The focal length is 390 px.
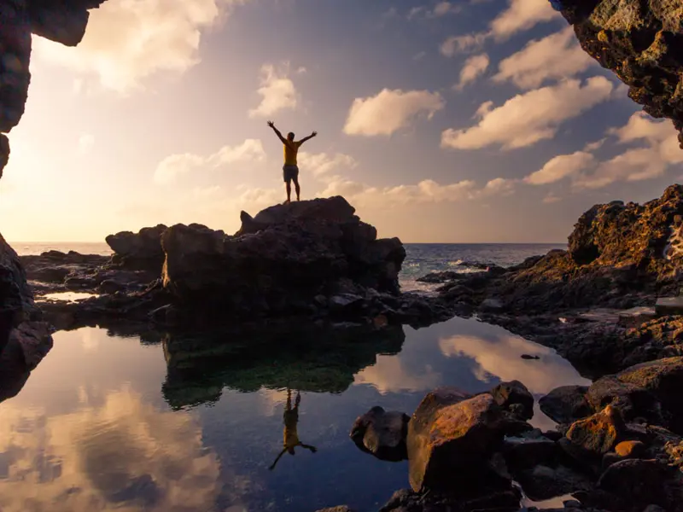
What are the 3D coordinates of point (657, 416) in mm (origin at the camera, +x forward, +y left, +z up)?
(8617, -6942, -3513)

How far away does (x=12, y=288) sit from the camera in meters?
14.4

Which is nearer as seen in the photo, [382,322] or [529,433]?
[529,433]

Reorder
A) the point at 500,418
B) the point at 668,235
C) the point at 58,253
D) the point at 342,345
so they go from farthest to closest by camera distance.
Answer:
1. the point at 58,253
2. the point at 668,235
3. the point at 342,345
4. the point at 500,418

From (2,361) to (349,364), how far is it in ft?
38.1

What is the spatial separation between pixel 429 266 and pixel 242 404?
72192 millimetres

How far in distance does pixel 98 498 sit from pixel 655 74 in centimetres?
1845

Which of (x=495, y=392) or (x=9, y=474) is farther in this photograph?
(x=495, y=392)

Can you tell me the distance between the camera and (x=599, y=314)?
65.0 ft

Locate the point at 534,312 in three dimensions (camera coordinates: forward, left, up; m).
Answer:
(23.86, -11.70, -3.45)

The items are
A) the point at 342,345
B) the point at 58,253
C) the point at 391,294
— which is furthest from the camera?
the point at 58,253

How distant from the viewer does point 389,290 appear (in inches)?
1232

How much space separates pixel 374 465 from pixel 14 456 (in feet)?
22.8

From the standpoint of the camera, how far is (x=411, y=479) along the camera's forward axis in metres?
6.77

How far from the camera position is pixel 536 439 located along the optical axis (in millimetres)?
7500

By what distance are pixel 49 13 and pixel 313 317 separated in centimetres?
1982

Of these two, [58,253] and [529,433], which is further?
[58,253]

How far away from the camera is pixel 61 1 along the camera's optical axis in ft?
60.0

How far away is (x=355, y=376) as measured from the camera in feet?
43.1

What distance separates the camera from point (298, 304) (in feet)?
82.7

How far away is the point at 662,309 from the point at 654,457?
1161 cm

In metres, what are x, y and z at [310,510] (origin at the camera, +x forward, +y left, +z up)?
(6.09, 0.48, -3.96)

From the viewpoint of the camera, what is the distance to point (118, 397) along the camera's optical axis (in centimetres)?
1098
